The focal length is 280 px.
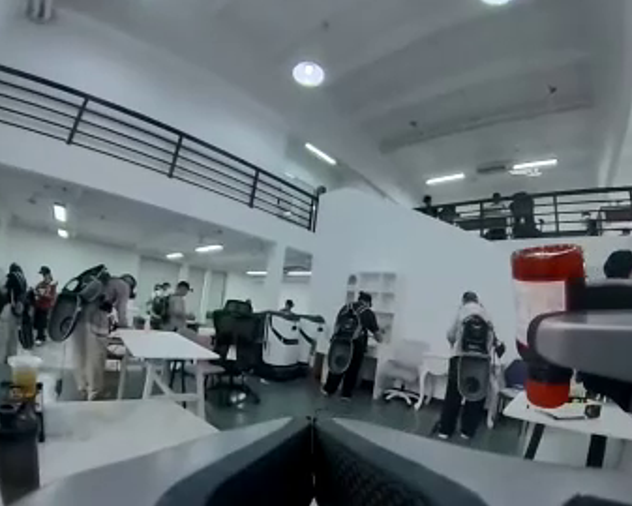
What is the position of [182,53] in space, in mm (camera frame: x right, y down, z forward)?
(-2130, -3316, 3939)

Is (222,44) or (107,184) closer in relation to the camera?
(107,184)

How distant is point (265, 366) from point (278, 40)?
5.627 m

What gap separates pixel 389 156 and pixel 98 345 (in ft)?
25.339

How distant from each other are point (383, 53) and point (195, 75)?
3.312 meters

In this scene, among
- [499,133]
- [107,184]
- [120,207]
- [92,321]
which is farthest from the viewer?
[499,133]

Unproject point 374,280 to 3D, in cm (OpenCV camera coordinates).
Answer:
(92.0, 42.4, 442.2)

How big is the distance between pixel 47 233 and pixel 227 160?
455.8 centimetres

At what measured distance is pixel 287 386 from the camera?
12.388 ft

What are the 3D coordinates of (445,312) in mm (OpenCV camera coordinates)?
(1856, 822, 3804)

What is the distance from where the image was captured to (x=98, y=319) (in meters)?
2.064

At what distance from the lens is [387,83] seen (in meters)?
5.312

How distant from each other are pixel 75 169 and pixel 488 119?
752.2 cm

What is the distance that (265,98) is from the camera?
508.5 centimetres

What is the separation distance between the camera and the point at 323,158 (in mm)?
7046

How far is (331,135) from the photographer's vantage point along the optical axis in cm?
630.4

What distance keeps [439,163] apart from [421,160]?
22.31 inches

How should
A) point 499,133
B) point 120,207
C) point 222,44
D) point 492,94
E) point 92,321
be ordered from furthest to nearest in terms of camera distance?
point 499,133
point 492,94
point 222,44
point 120,207
point 92,321

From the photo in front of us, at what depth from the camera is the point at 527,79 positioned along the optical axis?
4354 mm

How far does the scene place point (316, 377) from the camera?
4209 mm

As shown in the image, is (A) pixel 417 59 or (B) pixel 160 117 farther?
(A) pixel 417 59

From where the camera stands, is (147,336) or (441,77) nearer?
(147,336)

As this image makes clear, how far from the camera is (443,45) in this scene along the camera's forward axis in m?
4.219
